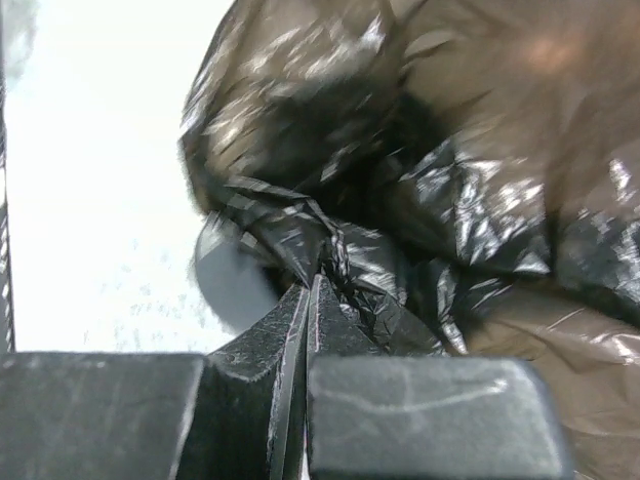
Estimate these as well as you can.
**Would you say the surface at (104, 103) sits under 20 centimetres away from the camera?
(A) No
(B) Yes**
A

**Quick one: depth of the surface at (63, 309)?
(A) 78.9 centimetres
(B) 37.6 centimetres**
B

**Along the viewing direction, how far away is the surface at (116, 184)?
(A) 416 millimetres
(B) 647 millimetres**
A

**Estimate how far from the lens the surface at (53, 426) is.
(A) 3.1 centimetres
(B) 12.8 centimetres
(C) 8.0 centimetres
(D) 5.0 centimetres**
A

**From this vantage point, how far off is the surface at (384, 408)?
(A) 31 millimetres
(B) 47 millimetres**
A

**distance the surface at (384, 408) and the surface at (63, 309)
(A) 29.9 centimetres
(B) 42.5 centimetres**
B

